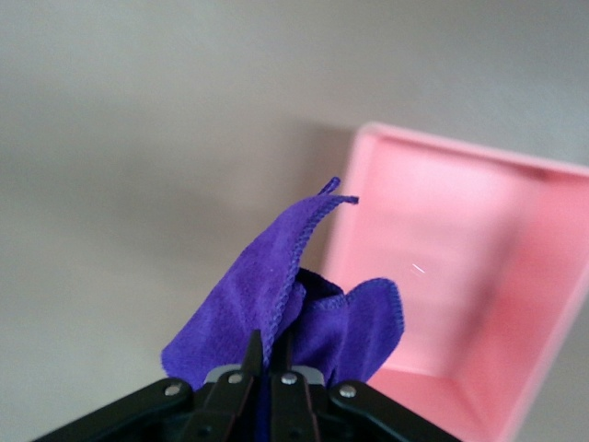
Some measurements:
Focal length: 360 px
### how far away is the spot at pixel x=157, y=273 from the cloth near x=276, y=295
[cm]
34.9cm

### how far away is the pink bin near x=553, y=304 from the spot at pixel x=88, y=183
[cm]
52.2cm

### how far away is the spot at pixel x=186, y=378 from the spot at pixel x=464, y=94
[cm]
37.2cm

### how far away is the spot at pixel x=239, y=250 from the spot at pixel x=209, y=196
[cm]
7.5cm

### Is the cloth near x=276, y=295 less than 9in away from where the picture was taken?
yes

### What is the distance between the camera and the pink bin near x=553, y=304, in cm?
35.6cm

